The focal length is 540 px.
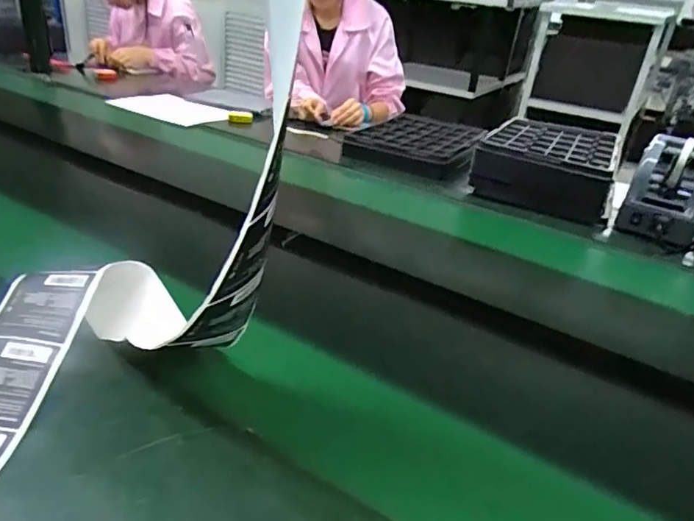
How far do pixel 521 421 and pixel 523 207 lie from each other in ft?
1.67

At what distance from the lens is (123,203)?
96.3 centimetres

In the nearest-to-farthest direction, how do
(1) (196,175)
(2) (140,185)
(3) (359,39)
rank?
(2) (140,185)
(1) (196,175)
(3) (359,39)

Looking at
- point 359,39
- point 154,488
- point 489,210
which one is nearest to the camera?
point 154,488

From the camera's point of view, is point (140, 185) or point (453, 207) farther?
point (453, 207)

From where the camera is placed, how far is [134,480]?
0.41 m

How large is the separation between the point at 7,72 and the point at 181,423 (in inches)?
61.63

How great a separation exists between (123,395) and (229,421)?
10.6 cm

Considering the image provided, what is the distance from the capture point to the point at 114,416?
1.515 feet

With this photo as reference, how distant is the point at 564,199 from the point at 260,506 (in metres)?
0.81

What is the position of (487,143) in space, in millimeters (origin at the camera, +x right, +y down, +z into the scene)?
(263, -220, 1040)

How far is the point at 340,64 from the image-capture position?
165.7 cm

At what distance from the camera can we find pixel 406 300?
2.290 ft

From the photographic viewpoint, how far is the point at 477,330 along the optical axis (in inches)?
25.59

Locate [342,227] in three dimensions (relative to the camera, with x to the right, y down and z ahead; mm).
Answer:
(-8, -58, 965)

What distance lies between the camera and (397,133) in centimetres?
130.9

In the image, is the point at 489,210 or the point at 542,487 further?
the point at 489,210

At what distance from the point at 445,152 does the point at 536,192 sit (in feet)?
0.78

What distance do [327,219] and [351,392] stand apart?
1.629 ft

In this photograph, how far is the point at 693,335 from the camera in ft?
2.76

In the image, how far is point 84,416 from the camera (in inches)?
18.16

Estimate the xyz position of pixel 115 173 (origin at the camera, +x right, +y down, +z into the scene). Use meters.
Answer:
(-0.422, -0.159, 0.973)

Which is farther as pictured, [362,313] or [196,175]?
[196,175]
